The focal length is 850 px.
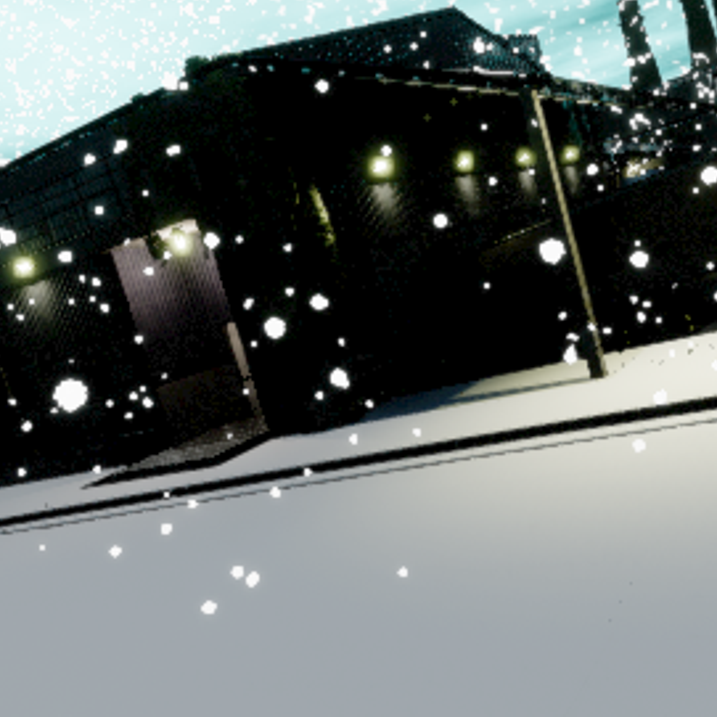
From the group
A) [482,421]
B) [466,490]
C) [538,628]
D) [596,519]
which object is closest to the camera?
[538,628]

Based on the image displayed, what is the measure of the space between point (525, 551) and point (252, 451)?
35.0 feet

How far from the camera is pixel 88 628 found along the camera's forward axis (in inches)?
411

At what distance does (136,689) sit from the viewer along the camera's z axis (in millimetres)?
8121

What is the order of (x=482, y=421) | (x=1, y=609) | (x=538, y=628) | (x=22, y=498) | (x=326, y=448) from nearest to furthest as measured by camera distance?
(x=538, y=628) → (x=1, y=609) → (x=482, y=421) → (x=326, y=448) → (x=22, y=498)

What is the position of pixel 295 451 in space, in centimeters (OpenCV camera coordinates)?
(-118, 186, 1687)

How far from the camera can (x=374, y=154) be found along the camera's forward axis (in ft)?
70.9

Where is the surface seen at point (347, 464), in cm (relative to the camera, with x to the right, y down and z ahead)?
(-13, 186, 1468)

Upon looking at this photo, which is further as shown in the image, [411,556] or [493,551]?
[411,556]

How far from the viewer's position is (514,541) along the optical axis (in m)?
8.89

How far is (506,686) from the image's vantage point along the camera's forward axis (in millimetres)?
5993

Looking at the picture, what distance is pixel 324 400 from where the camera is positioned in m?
18.2

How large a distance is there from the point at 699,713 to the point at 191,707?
14.1 ft

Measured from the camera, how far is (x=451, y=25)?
26.9 m

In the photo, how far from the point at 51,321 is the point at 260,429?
677 centimetres

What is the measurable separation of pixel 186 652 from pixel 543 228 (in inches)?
690

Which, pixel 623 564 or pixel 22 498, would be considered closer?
pixel 623 564

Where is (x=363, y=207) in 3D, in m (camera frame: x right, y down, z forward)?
(0.22, -3.62, 20.74)

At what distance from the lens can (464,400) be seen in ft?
55.3

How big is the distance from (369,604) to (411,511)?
9.43ft

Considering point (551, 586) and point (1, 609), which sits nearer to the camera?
point (551, 586)

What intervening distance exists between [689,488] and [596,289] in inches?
579

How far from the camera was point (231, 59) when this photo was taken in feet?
57.5
